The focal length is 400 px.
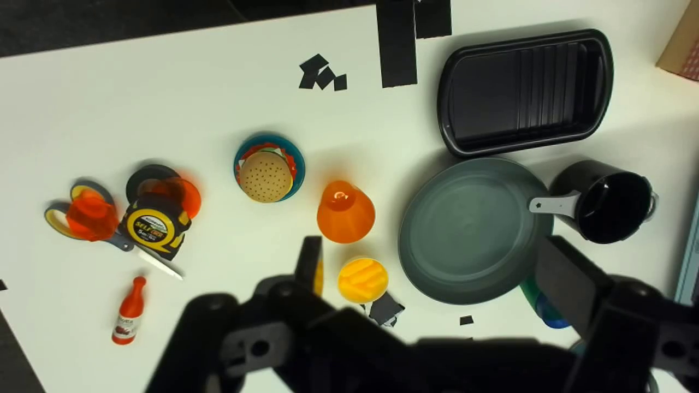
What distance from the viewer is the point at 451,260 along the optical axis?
668mm

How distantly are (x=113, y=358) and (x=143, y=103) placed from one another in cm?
42.8

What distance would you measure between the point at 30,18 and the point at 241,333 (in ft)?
4.644

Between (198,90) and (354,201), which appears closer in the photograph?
(198,90)

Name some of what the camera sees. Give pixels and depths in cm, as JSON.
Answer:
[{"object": "orange cup", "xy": [347, 212], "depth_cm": 57.5}, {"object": "toy burger", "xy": [267, 175], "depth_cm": 51.5}]

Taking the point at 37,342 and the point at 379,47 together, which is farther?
the point at 37,342

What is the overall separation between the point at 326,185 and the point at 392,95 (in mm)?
159

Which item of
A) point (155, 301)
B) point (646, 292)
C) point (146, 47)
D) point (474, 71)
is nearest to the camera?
point (646, 292)

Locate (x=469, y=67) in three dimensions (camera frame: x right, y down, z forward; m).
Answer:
(0.163, -0.179, 0.549)

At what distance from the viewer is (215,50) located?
1.668 feet

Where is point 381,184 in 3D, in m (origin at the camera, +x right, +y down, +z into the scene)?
(0.047, -0.019, 0.604)

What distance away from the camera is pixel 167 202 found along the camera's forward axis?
52.7 centimetres

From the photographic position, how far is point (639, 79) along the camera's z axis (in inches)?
23.31

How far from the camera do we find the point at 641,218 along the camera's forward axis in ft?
1.881

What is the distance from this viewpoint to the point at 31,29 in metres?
1.115

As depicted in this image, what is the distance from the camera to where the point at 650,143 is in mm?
634

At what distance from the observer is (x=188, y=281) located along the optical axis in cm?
62.1

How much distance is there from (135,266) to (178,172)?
16.7 cm
